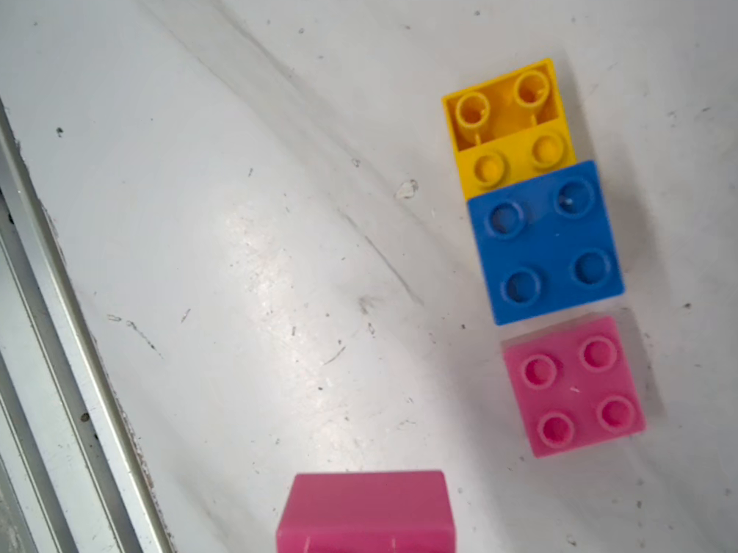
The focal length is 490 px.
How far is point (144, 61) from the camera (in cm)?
18.4
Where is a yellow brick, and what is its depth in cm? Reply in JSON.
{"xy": [508, 126], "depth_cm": 14.2}
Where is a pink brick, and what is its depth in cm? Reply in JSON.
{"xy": [366, 536], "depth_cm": 7.8}
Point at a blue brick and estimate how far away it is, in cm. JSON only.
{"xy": [543, 230], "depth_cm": 12.0}
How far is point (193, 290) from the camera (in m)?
0.186
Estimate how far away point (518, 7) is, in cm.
15.4
